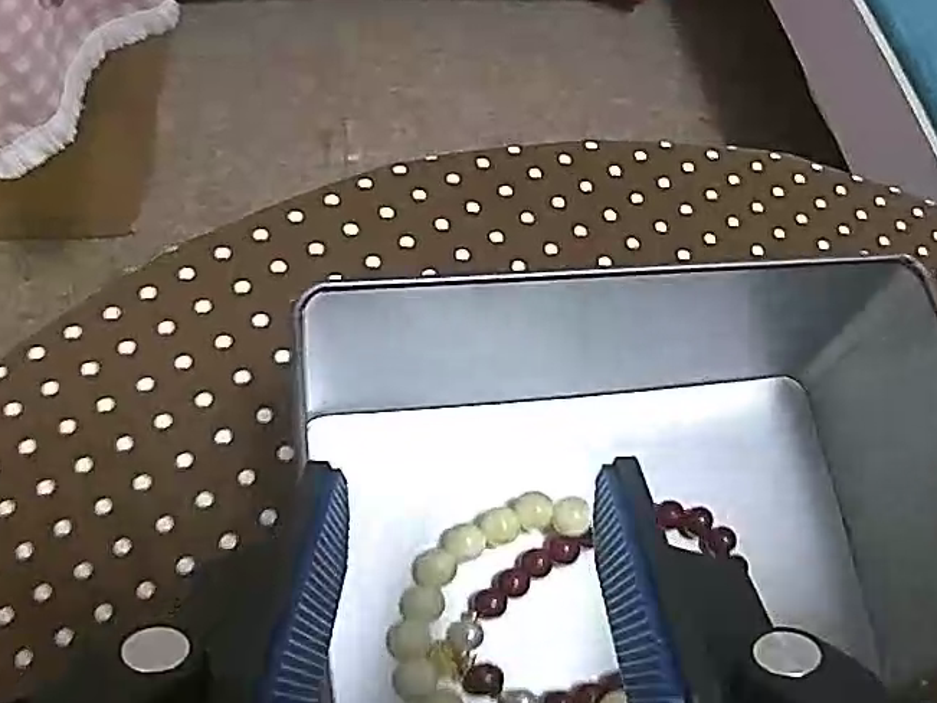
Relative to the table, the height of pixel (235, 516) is 0.00 metres.
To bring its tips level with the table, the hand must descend 0.09 metres.
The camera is 0.22 metres above the table.
